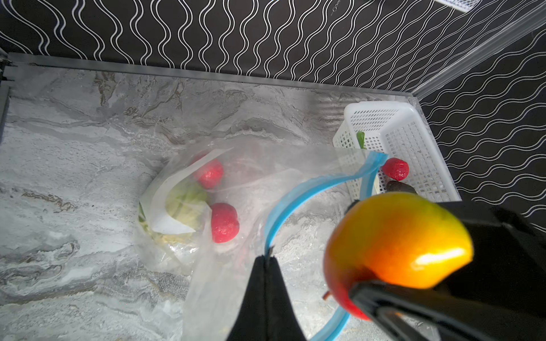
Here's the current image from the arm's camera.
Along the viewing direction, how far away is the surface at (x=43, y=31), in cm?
approx. 33.8 cm
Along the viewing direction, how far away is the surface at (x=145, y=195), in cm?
approx. 32.5 cm
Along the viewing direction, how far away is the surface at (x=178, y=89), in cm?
approx. 42.3 cm
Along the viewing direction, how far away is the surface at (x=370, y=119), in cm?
approx. 51.4 cm
